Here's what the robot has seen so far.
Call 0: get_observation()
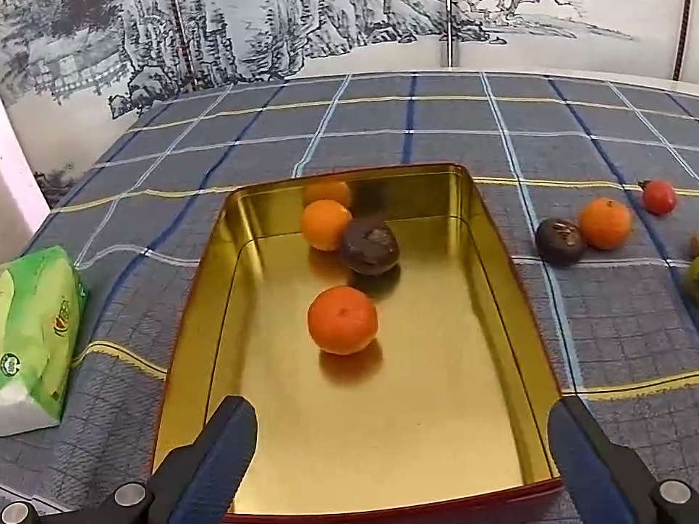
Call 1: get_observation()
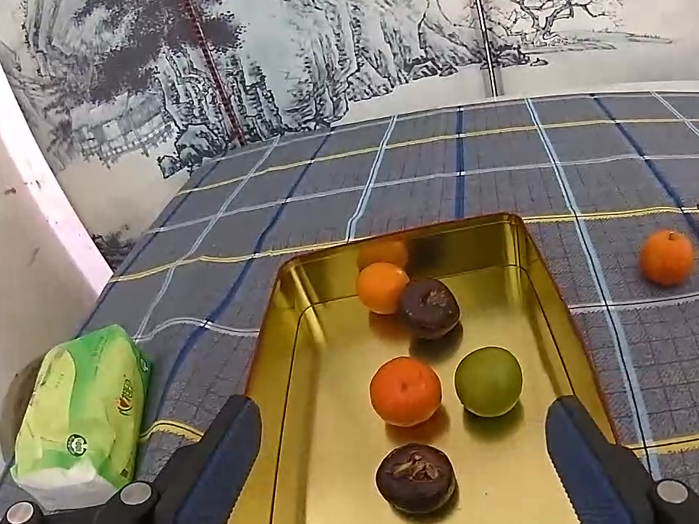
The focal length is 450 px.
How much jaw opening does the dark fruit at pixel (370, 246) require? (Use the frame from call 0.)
1.6 inches.
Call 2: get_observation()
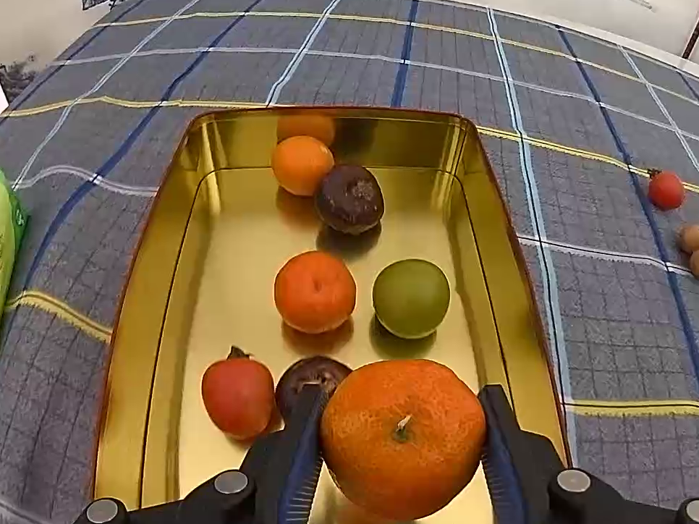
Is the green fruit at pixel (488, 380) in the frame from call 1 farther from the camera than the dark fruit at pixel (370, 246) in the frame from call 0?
No.
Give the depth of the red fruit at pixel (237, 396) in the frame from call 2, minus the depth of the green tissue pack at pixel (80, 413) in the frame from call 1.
-2.6 inches.
